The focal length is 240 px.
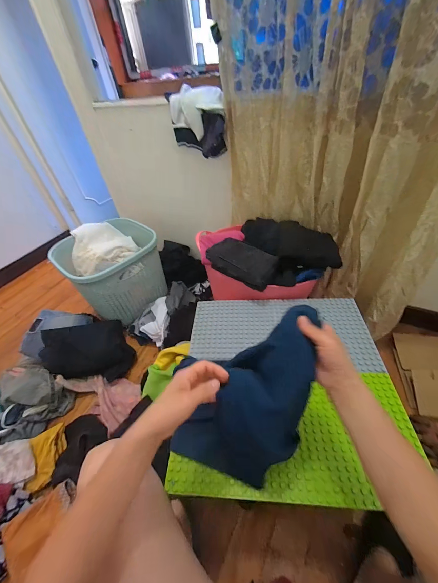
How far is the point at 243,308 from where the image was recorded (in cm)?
78.3

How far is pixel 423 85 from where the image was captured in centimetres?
49.5

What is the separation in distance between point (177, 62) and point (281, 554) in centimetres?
313.4

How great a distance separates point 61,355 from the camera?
3.029ft

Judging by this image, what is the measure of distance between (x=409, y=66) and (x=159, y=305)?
40.55 inches

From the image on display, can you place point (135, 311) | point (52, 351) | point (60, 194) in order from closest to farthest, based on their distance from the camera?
1. point (52, 351)
2. point (135, 311)
3. point (60, 194)

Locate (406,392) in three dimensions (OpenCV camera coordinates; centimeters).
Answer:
(65.8, 35.7, 83.6)

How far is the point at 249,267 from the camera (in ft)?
2.433

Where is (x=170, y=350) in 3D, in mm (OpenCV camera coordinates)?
(-171, 209, 835)

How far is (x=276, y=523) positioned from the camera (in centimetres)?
62.1

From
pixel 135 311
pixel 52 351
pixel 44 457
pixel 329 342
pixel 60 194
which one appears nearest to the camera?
pixel 329 342

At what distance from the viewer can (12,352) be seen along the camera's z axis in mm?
1187

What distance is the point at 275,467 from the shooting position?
0.472 m

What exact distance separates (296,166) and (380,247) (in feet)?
1.322

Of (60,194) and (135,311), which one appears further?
(60,194)

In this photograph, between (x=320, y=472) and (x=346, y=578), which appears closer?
(x=320, y=472)

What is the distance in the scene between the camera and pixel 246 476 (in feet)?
1.518

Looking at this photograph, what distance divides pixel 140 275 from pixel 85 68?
0.826 metres

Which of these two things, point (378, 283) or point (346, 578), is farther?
point (378, 283)

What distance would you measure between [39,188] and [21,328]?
89.3 cm

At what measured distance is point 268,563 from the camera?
0.594m

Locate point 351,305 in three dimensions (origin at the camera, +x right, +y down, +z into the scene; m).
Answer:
(0.412, 0.043, 0.742)

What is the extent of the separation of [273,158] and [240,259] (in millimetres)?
386
